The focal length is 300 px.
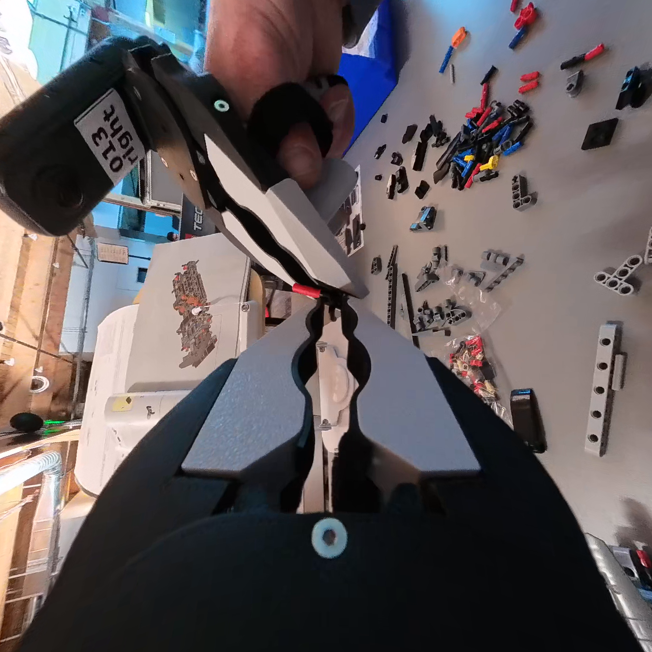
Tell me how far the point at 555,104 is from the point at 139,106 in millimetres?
300

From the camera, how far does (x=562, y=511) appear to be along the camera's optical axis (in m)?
0.06

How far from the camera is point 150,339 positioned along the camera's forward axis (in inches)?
17.59

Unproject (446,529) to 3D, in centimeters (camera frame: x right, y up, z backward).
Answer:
(2.0, -3.4, -4.9)

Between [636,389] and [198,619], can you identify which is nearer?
[198,619]

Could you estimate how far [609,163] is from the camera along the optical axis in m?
0.20

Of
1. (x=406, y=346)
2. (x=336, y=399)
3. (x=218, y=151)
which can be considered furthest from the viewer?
(x=336, y=399)

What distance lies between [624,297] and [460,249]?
0.14 metres

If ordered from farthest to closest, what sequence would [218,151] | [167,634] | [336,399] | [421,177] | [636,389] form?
[336,399]
[421,177]
[636,389]
[218,151]
[167,634]

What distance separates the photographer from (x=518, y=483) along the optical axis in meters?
0.06

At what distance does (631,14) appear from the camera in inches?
7.92

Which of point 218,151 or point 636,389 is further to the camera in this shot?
point 636,389

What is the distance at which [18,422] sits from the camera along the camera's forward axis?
4.77 metres

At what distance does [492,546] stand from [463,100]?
41.1 centimetres

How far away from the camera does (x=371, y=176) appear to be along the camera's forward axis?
1.550 ft

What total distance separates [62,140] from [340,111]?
0.14m

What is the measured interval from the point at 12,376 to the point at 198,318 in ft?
22.72

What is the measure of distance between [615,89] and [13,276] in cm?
656.4

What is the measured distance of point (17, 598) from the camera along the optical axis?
4.68 m

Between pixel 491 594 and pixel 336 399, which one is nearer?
pixel 491 594

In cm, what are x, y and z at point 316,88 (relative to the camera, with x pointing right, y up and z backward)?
(-0.5, 13.9, -17.8)

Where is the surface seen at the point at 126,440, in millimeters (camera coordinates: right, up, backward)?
(-266, -155, -402)

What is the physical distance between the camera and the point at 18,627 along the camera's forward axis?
4763 millimetres
